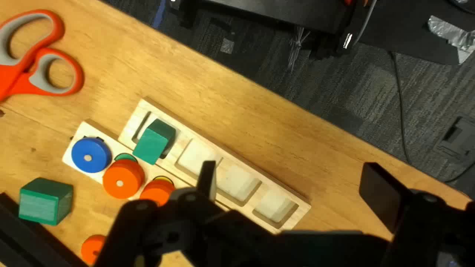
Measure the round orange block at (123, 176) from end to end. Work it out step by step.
True size ≈ 4.1 cm
Endpoints: (113, 196), (133, 160)
Size in the image = sqrt((133 - 113)^2 + (196 - 160)^2) = 41 px
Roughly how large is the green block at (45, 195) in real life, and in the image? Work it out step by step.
True size ≈ 4.5 cm
Endpoints: (40, 222), (49, 180)
Size in the image = sqrt((49 - 40)^2 + (222 - 180)^2) = 43 px
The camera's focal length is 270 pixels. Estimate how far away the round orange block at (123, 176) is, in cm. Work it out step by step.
Depth = focal length * true size / size in the image = 270 * 4.1 / 41 = 27.0 cm
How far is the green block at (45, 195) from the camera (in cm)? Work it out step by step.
Depth = focal length * true size / size in the image = 270 * 4.5 / 43 = 28.3 cm
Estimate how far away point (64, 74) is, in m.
0.27
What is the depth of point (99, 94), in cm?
28.0
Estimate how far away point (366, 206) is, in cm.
31.9
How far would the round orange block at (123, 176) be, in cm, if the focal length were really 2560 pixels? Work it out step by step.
Depth = focal length * true size / size in the image = 2560 * 4.1 / 41 = 256.0 cm
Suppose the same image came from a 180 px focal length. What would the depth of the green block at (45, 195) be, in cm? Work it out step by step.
Depth = focal length * true size / size in the image = 180 * 4.5 / 43 = 18.8 cm
